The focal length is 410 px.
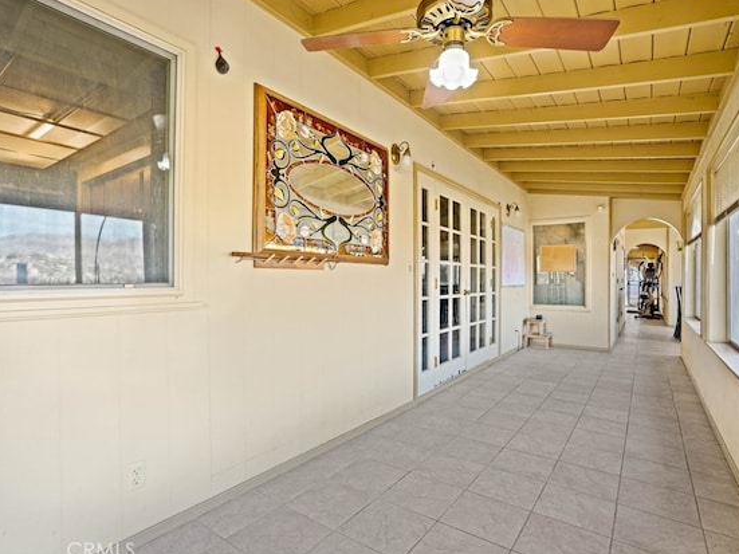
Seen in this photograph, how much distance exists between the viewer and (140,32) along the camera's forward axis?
1.85 metres

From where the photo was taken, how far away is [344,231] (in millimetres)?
2991

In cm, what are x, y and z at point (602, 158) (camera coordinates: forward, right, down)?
(495, 277, -141)

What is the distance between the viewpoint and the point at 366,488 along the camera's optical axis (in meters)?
2.35

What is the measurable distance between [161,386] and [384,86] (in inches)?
113

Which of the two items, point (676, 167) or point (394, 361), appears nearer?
point (394, 361)

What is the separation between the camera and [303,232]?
2652 millimetres

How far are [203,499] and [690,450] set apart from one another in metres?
3.22

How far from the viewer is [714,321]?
3.69m

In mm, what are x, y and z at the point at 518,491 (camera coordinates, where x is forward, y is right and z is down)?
(2350, 840, 1213)

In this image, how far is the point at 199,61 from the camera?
208 centimetres

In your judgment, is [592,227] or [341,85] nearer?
[341,85]

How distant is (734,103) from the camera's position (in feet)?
9.56

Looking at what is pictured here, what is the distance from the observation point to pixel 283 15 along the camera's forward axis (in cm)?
250

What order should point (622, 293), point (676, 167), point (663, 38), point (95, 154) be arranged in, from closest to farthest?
point (95, 154)
point (663, 38)
point (676, 167)
point (622, 293)

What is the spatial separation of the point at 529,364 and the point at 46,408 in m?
5.45

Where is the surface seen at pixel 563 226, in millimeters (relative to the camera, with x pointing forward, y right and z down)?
(7170, 3351, -883)

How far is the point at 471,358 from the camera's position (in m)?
5.17

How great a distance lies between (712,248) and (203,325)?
4.39 metres

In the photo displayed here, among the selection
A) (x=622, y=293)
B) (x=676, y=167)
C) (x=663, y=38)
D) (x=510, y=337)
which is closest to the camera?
(x=663, y=38)

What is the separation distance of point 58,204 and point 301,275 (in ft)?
4.45

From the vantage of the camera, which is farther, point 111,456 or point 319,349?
point 319,349

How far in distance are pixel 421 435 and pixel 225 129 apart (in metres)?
2.51
